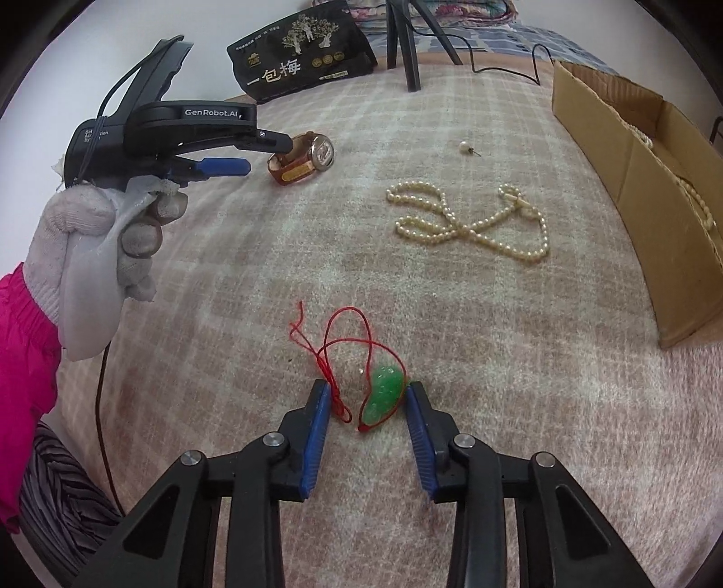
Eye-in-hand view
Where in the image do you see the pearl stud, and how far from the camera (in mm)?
x=465, y=147, 171mm
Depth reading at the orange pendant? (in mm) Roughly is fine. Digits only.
Not in view.
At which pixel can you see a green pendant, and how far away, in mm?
x=384, y=395, 119mm
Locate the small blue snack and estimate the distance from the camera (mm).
No small blue snack in view.
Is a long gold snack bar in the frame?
No.
